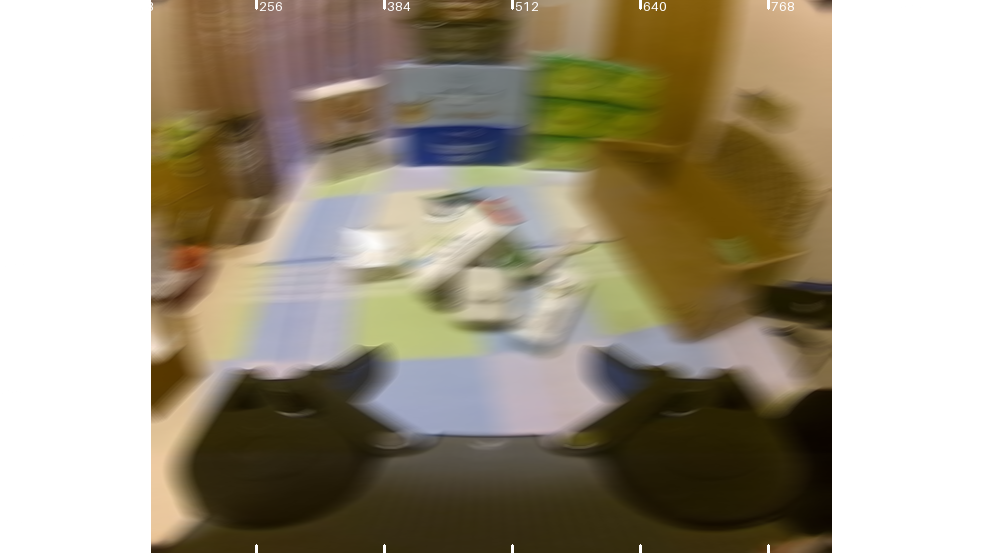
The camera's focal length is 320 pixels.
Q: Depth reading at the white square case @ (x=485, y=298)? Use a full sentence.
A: From the look of it, the white square case @ (x=485, y=298) is 33.7 centimeters from the camera.
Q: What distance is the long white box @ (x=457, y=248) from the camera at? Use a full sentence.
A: Along the camera's viewing axis, the long white box @ (x=457, y=248) is 37.9 centimeters out.
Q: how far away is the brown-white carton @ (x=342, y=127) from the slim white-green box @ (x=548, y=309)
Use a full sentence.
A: The estimated distance from the brown-white carton @ (x=342, y=127) to the slim white-green box @ (x=548, y=309) is 49.0 centimeters.
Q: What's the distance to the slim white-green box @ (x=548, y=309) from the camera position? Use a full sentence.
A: The depth at the slim white-green box @ (x=548, y=309) is 34.8 centimeters.
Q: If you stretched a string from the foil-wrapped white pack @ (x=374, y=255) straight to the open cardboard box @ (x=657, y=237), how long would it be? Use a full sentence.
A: The foil-wrapped white pack @ (x=374, y=255) and the open cardboard box @ (x=657, y=237) sit about 37.0 centimeters from each other.
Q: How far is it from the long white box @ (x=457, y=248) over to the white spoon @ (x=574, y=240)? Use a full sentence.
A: The direct distance between the long white box @ (x=457, y=248) and the white spoon @ (x=574, y=240) works out to 19.5 centimeters.
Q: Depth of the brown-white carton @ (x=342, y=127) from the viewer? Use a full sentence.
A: Measured from the camera, the brown-white carton @ (x=342, y=127) is 50.8 centimeters away.
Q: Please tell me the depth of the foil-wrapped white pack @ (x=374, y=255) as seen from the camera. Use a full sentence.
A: In camera coordinates, the foil-wrapped white pack @ (x=374, y=255) has a depth of 39.1 centimeters.
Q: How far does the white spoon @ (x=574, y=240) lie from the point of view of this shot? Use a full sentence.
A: Relative to the camera, the white spoon @ (x=574, y=240) sits at a depth of 47.5 centimeters.
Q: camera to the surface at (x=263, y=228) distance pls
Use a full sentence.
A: The distance between the lens and the surface at (x=263, y=228) is 126.1 centimeters.
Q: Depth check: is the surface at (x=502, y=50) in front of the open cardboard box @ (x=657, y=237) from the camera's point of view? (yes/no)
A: No
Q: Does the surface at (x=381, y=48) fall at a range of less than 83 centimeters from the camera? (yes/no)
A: No
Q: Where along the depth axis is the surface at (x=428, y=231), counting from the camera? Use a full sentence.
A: From the look of it, the surface at (x=428, y=231) is 48.1 centimeters from the camera.
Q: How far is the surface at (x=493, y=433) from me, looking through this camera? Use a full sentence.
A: In this image, the depth of the surface at (x=493, y=433) is roughly 26.7 centimeters.
